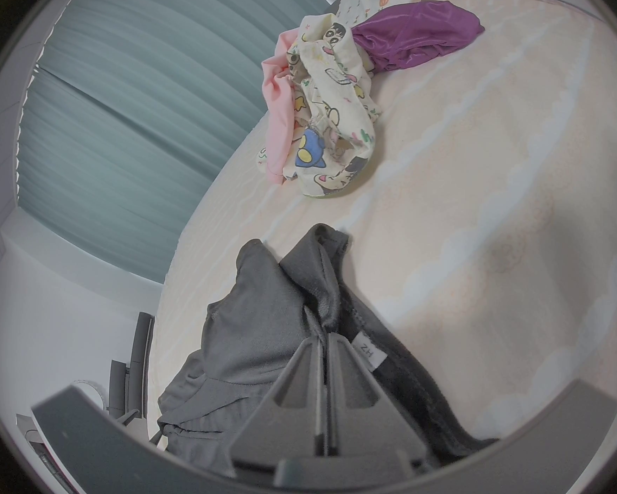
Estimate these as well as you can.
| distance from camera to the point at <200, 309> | 30.6 centimetres |
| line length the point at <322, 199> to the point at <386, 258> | 9.1 centimetres |
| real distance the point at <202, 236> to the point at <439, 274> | 61.4 centimetres |
